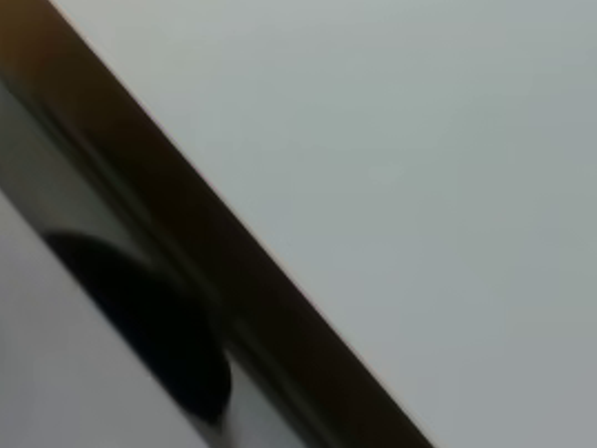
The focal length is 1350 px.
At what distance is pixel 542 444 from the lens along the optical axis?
399mm

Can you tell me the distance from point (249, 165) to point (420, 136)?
0.176ft

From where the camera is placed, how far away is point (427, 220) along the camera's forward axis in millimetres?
409

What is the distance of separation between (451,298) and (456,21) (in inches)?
3.35

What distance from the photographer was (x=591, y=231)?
1.316 ft

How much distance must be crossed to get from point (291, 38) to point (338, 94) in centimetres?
2.3

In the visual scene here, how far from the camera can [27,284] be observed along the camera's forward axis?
2.079ft

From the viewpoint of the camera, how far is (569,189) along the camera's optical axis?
0.40 meters

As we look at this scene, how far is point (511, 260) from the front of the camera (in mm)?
404

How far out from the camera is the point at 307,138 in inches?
16.40

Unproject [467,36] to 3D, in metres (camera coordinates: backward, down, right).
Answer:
(-0.411, -0.058, 0.052)

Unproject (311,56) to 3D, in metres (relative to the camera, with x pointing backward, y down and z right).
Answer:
(-0.418, -0.052, 0.004)

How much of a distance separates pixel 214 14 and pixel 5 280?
25.4 cm

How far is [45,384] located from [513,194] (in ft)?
0.97

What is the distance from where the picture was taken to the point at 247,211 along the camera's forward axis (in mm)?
418

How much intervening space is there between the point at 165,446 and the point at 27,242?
0.11 metres

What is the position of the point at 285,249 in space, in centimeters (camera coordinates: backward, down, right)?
(-41.5, 0.8, -0.4)

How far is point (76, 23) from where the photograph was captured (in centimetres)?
43.1
